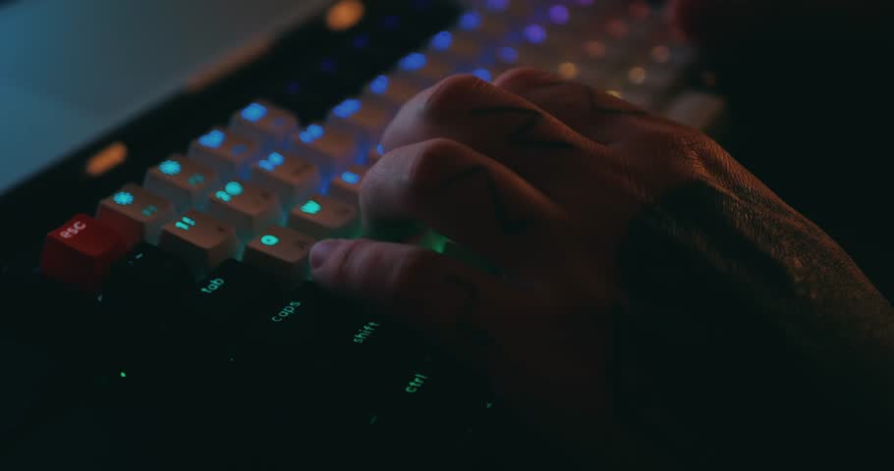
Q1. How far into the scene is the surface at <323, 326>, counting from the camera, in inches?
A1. 9.4 in

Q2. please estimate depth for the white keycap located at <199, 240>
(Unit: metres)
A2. 0.254 m

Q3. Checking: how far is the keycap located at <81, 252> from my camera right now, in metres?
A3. 0.245 m

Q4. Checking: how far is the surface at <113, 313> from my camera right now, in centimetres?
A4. 24.3 cm

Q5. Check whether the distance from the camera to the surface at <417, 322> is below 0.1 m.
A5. no

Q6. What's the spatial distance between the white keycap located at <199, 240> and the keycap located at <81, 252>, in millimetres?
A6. 25 mm

